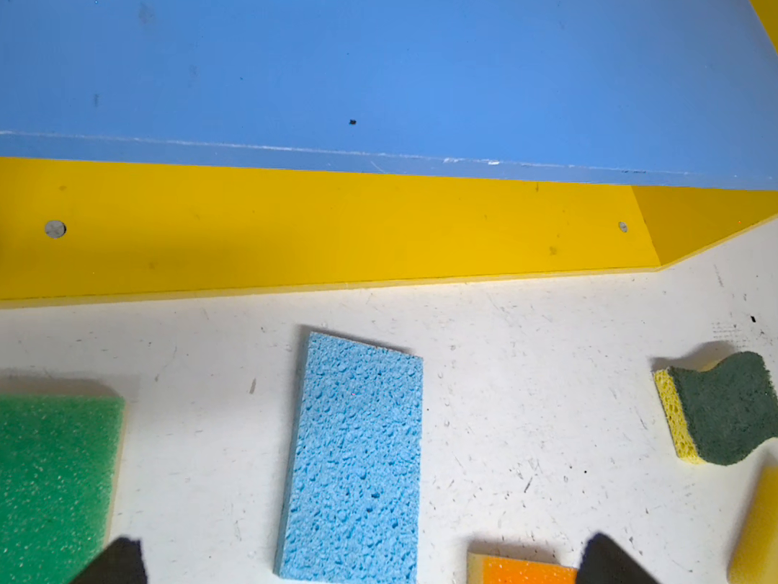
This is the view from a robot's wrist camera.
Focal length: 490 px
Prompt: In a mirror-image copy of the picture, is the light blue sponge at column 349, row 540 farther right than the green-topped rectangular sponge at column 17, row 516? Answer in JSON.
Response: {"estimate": "no"}

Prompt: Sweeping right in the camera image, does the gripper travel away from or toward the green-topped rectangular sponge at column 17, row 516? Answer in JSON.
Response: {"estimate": "away from"}

